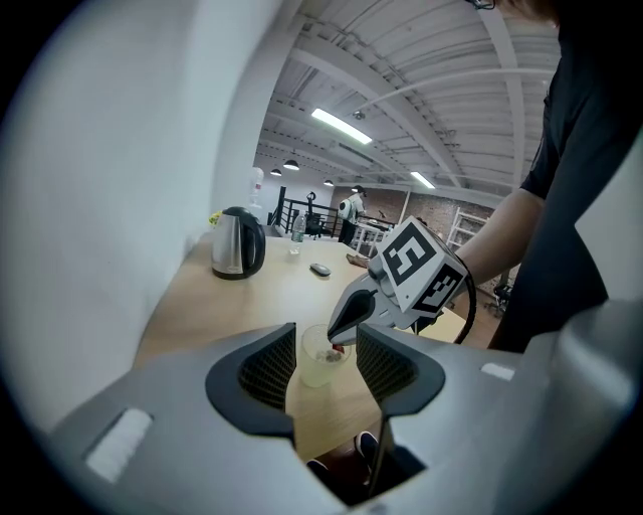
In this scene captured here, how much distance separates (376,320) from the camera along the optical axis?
171 millimetres

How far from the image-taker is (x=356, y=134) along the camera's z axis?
224.2 centimetres

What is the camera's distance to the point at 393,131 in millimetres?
2586

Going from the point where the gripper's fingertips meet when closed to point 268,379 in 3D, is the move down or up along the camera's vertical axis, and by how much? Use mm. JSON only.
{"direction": "down", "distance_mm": 25}

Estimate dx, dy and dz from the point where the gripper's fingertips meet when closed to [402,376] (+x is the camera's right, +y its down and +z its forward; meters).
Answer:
(0.034, 0.012, -0.048)

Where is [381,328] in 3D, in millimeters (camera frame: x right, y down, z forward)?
(42, 53, 99)

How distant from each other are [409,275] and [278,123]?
4.91m

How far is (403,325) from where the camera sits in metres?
0.14

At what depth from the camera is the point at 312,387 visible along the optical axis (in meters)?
0.21

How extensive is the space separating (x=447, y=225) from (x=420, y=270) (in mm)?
5365

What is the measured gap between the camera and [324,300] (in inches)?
18.72

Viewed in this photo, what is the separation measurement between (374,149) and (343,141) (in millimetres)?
1002

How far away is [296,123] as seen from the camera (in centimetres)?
270.0

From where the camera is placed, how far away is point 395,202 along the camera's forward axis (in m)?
5.22

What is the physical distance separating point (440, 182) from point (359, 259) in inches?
196.25

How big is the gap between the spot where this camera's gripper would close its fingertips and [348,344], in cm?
11.4

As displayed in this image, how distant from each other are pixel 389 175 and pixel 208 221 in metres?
5.95

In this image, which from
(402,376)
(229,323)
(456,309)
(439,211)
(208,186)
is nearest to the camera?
(402,376)

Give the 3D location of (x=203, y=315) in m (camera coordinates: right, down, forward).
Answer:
(-0.282, 0.144, 0.290)

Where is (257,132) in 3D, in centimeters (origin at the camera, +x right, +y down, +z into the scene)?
(-49.9, -93.5, 92.1)

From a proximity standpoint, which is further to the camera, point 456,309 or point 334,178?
point 334,178

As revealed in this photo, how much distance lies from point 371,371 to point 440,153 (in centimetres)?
386.6

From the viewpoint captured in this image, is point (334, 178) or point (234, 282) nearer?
point (234, 282)

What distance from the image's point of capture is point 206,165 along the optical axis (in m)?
0.60

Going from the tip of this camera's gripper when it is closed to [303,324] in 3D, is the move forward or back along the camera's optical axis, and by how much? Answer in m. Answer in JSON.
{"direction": "forward", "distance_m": 0.248}

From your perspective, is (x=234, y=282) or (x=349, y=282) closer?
(x=234, y=282)

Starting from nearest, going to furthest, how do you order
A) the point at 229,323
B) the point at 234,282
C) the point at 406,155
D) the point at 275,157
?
the point at 229,323 < the point at 234,282 < the point at 406,155 < the point at 275,157
